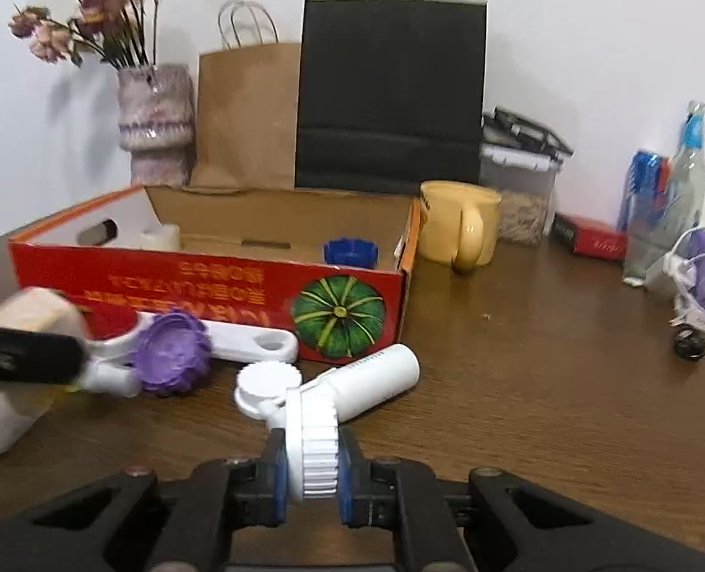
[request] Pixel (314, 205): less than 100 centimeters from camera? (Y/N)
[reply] Y
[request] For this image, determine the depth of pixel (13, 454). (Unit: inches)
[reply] 7.7 inches
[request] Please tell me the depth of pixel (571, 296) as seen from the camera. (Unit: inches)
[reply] 17.8 inches
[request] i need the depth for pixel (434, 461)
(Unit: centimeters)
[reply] 22.9 centimeters
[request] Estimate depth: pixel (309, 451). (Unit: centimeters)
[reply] 11.8 centimeters
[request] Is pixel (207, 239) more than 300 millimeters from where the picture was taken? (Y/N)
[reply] Y
